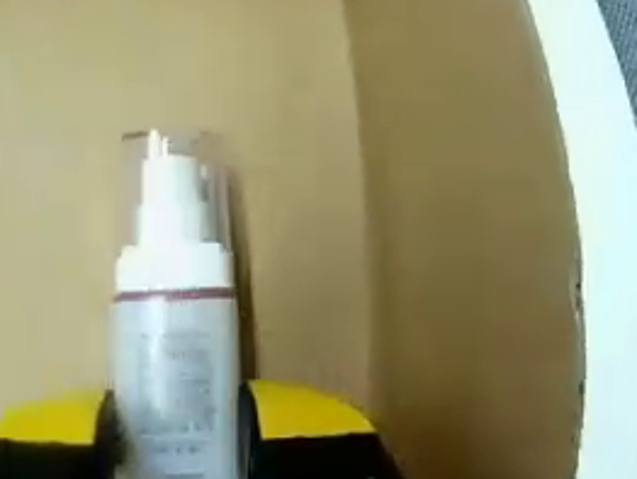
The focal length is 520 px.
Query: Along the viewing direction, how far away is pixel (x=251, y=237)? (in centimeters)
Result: 14.5 centimeters
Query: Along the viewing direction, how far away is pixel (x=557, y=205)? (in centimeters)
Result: 7.1 centimeters
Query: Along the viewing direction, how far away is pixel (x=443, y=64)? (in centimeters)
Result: 10.4 centimeters
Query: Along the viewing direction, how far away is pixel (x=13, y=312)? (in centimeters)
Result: 12.4 centimeters
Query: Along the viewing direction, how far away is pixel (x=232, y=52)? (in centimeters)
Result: 15.4 centimeters
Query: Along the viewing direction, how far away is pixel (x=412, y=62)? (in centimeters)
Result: 11.8 centimeters
